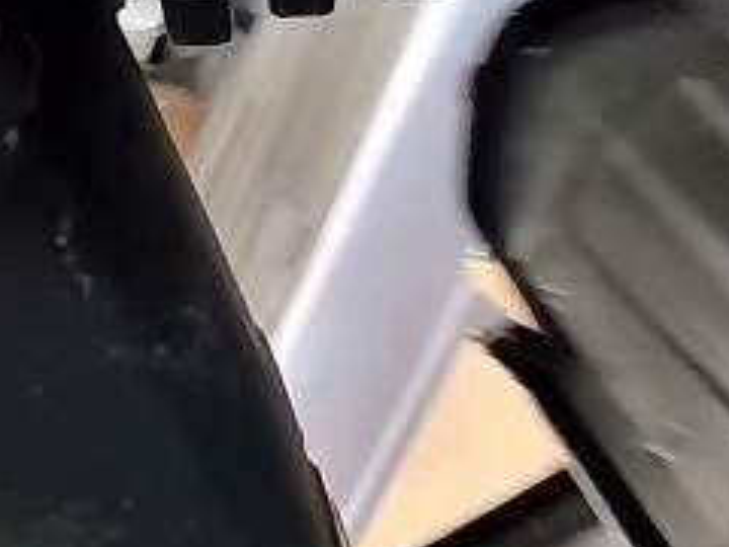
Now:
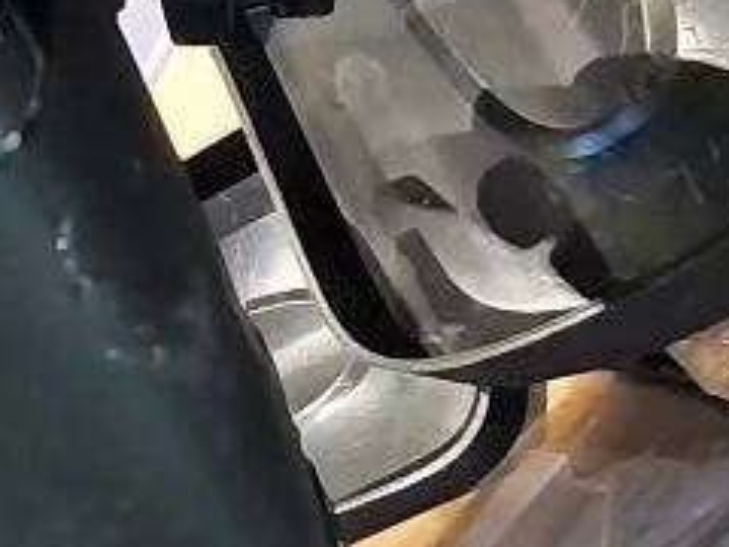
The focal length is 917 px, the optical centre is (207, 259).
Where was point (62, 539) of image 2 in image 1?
on the gripper
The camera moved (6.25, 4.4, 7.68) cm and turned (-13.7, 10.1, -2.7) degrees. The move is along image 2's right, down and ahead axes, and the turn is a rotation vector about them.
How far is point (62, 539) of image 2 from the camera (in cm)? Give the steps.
Match in image 1: it moves with the camera, so can't triangulate
Depth by eye ≈ 7.0 cm
